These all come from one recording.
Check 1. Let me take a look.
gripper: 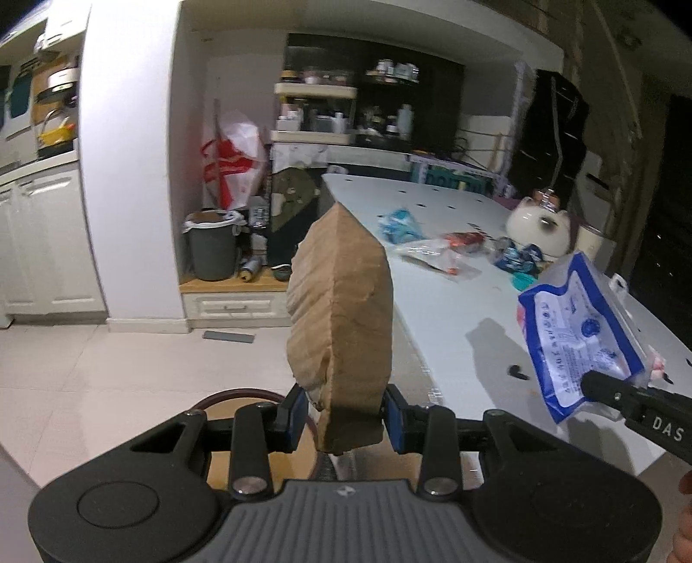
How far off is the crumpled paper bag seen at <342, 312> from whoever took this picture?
about 0.12 m
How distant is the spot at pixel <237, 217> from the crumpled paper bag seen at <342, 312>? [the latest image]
about 1.36 m
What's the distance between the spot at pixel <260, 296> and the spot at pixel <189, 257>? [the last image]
about 0.40 m
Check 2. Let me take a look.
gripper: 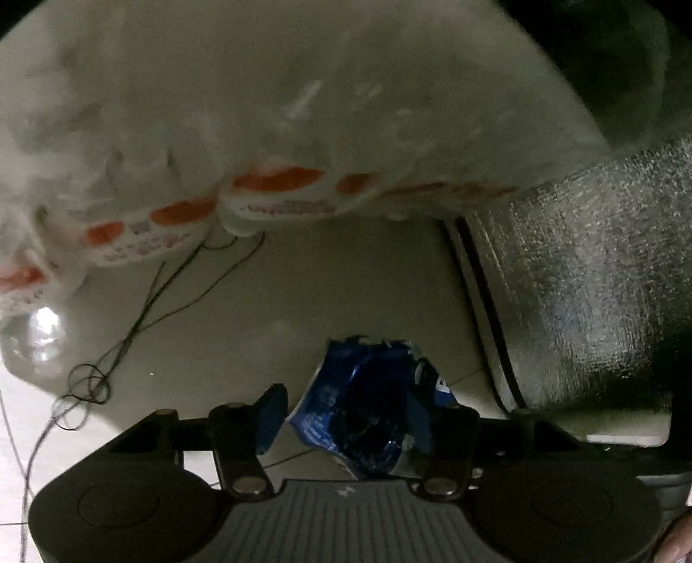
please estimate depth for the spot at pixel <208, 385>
about 0.16 m
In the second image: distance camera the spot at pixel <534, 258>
about 0.22 m
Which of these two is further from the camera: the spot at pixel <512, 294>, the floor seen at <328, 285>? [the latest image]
the spot at pixel <512, 294>
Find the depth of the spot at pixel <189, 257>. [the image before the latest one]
about 1.38 m
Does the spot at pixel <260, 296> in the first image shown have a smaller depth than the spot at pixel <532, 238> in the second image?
no
